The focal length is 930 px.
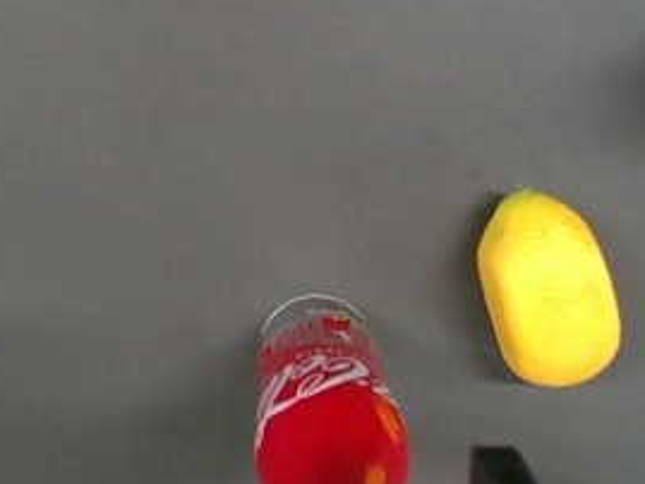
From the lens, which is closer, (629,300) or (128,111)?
(128,111)

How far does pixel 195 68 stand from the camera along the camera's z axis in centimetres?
39.5

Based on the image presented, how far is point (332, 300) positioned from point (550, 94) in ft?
0.43

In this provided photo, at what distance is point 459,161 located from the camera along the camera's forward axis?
412 millimetres

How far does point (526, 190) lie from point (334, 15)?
110 millimetres

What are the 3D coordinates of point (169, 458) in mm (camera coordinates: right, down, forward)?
(-71, 98, 428)

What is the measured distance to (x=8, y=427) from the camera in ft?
1.38

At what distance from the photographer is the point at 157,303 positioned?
414mm

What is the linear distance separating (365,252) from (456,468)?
10.9cm

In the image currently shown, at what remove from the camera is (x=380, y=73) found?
402 mm

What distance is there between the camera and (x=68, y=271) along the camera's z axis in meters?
0.41

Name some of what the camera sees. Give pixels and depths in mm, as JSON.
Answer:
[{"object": "bottle", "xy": [329, 451], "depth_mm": 291}]

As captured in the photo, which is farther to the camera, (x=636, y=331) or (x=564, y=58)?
(x=636, y=331)

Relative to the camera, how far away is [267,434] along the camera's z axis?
1.020ft

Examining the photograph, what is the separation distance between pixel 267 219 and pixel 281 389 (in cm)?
10.5

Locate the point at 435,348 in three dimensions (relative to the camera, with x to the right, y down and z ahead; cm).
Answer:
(5.0, 4.7, 42.8)

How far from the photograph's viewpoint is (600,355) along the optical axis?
389mm

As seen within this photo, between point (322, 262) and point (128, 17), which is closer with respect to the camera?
point (128, 17)
